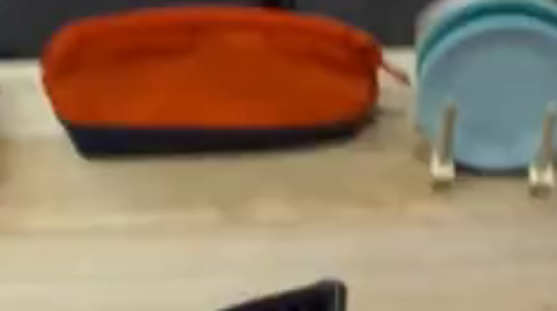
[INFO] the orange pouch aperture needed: 10 centimetres
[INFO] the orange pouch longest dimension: 23 centimetres
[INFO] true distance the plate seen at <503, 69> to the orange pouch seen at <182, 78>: 22 centimetres
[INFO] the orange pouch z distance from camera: 60 centimetres
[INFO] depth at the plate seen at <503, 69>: 55 centimetres
